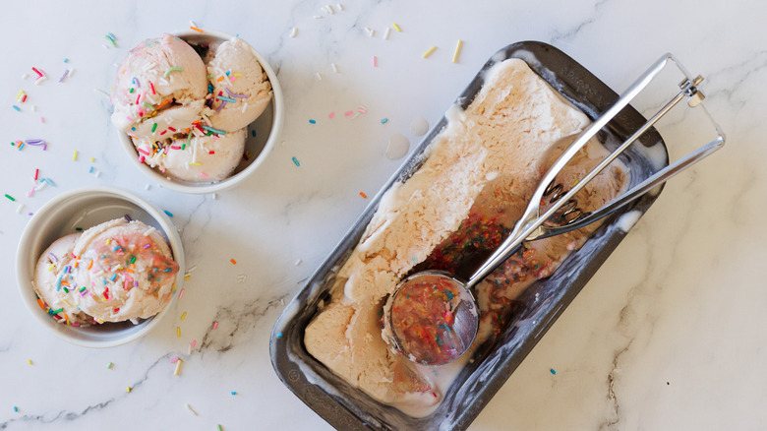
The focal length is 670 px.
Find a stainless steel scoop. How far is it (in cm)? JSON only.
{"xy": [451, 302], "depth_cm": 39.1}
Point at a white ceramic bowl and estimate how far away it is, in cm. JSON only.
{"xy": [85, 218], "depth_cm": 40.2}
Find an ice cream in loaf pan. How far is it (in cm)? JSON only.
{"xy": [457, 230], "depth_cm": 38.0}
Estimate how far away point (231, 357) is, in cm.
41.0
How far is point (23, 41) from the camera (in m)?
0.410
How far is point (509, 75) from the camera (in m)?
0.344
